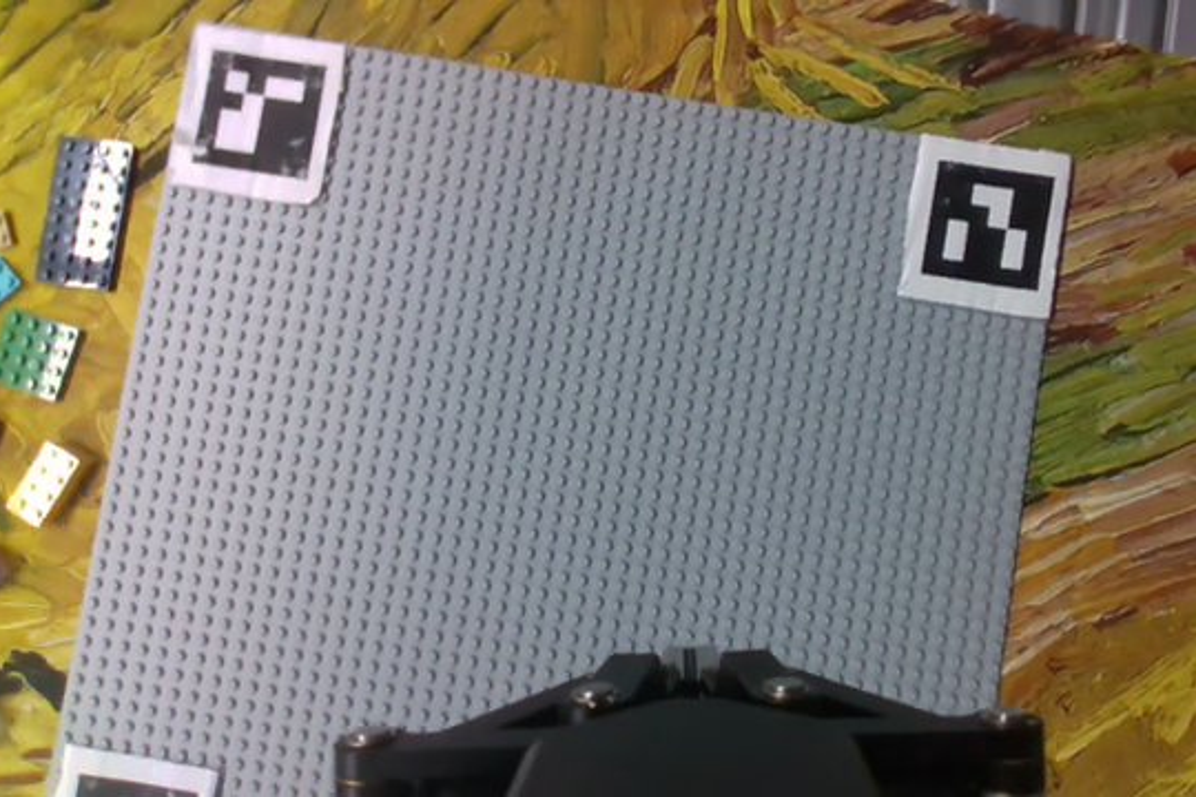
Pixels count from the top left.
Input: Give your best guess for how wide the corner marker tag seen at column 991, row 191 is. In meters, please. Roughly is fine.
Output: 0.07 m
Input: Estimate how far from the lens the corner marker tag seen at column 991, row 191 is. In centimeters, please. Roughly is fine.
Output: 43 cm
